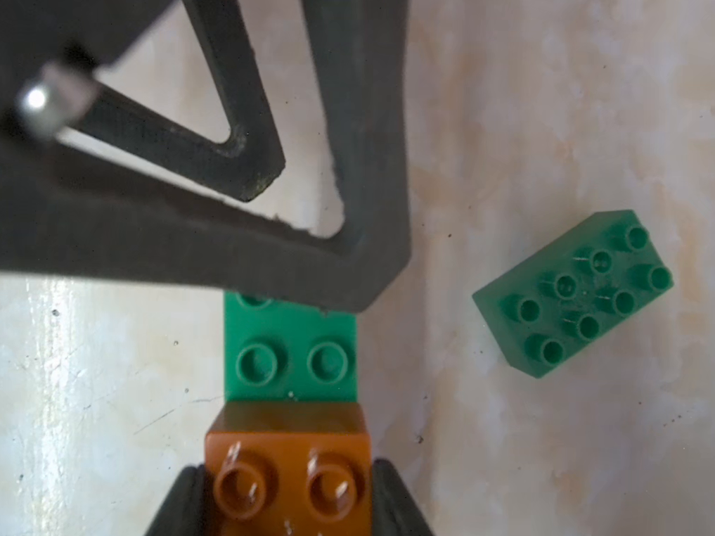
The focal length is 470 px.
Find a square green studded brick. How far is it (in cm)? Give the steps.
Location: (594, 276)
Opposite edges: (497, 342), (649, 241)
Apparent span = sqrt((649 - 497)**2 + (342 - 241)**2) = 182 px
Actual span ~ 6.6 cm
Depth = focal length * actual span / apparent span = 470 * 6.6 / 182 = 17.0 cm
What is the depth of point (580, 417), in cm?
19.4
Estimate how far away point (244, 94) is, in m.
0.118
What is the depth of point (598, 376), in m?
0.195
